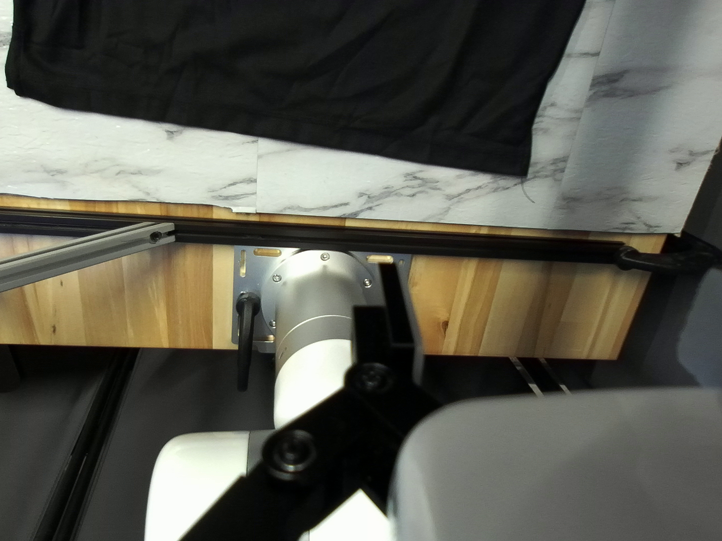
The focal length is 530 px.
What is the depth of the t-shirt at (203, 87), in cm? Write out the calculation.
True span ≈ 47.1 cm
Edges: (10, 87), (545, 87)
Span in pixels = 545 − 10 = 535 px
Distance = focal length × true span / span in pixels = 530 × 47.1 / 535 = 46.7 cm
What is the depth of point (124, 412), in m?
0.557
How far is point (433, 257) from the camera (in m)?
0.569
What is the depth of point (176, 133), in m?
0.482
